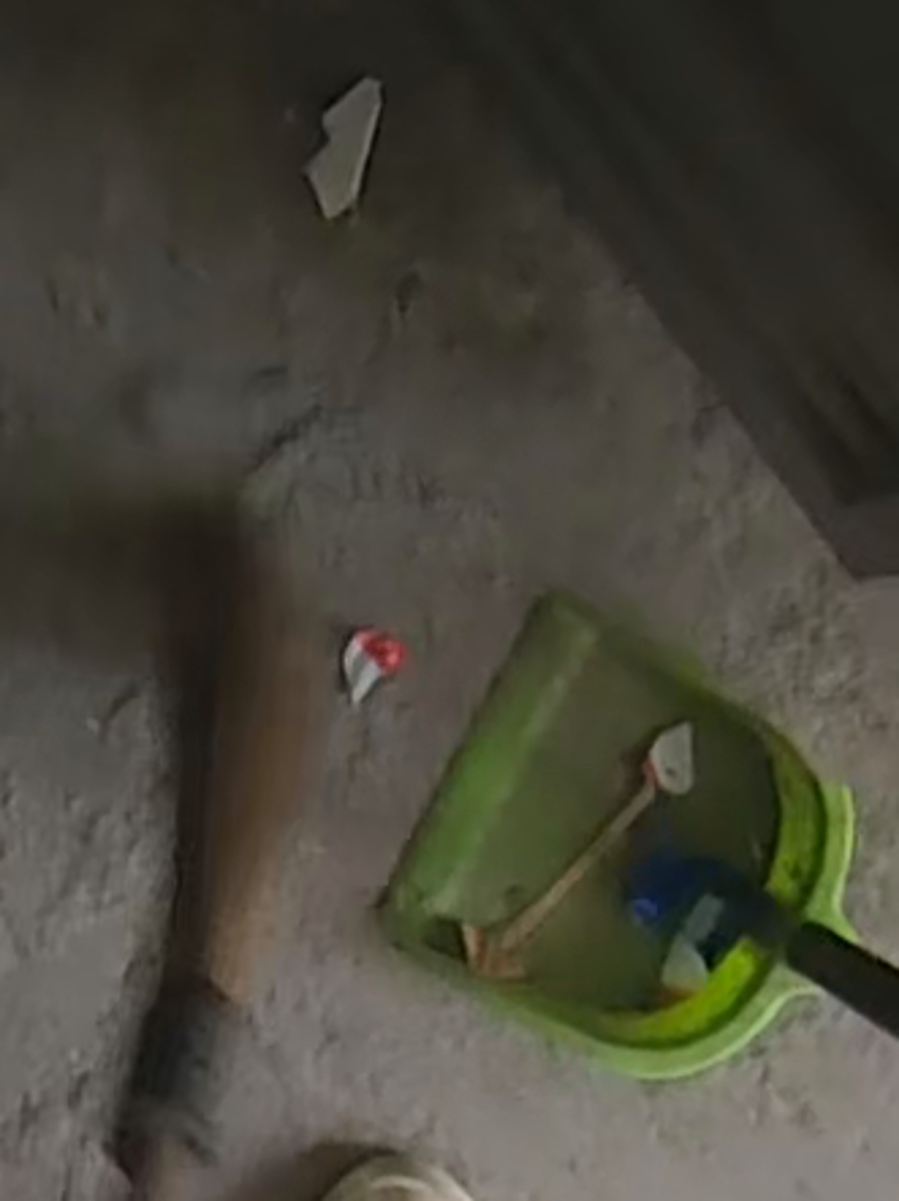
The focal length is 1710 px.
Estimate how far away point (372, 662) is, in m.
1.02
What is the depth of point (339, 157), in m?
1.02
